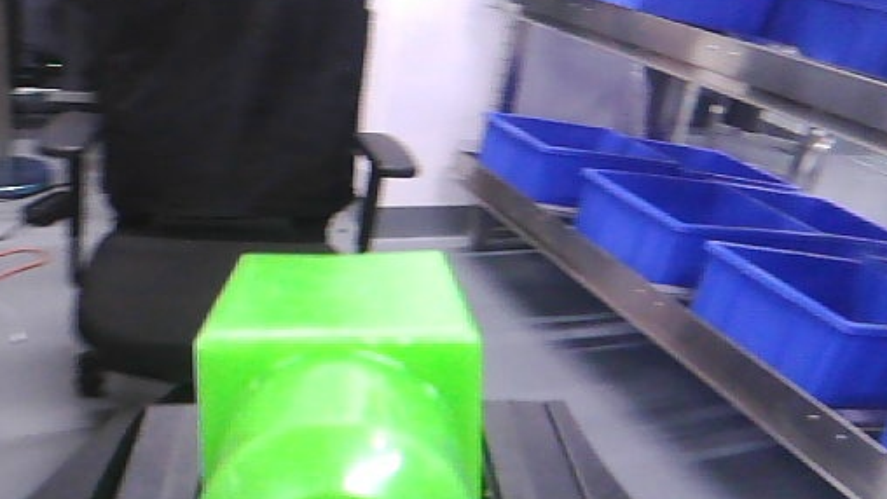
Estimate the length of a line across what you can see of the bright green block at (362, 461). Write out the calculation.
Physical size ≈ 3.0 cm
Edges: (199, 461), (484, 461)
Size in the image = 484 - 199 = 285 px
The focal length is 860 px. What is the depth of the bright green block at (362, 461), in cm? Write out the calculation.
Depth = focal length · physical size / size in the image = 860 · 3.0 / 285 = 9.1 cm
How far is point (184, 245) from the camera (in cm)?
167.3
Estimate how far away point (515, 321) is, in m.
2.309
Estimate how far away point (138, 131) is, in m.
1.680
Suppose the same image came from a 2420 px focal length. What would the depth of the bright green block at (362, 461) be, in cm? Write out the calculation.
Depth = focal length · physical size / size in the image = 2420 · 3.0 / 285 = 25.5 cm
